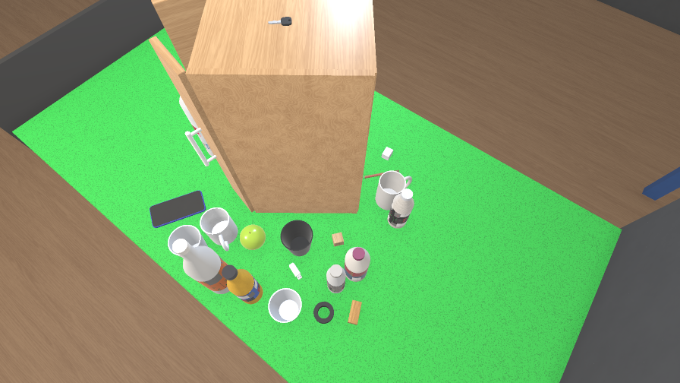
Would pixel [450, 75] be farther from the viewpoint than the cup at pixel [297, 237]? True or false?
true
Would the bottle at pixel [401, 209] be farther from the viewpoint than the mug at pixel [390, 185]? True or false?
false
Would pixel [616, 267] be farther from the viewpoint than pixel [206, 255]? True or false?
true
Would pixel [308, 232] be farther from the viewpoint than pixel [378, 58]? True or false?
false
Would pixel [213, 235] be farther from the viewpoint than pixel [34, 309]? True or false?
false
